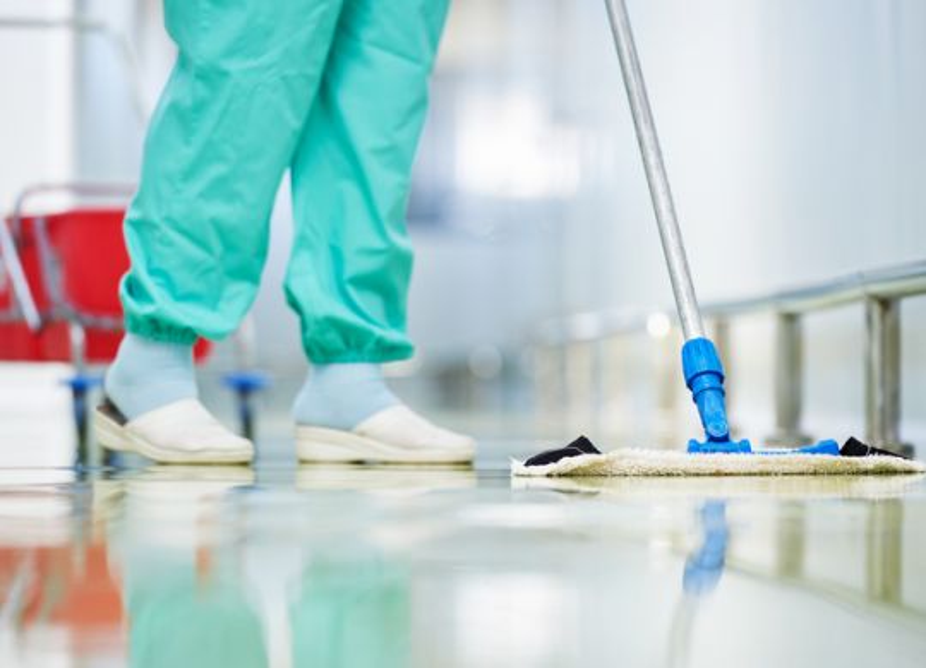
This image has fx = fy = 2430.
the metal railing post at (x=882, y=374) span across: 0.05 metres.
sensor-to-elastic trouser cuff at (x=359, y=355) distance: 3.07 metres.
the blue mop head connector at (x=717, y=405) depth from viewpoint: 2.72 metres.
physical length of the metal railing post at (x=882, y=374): 0.21 metres.
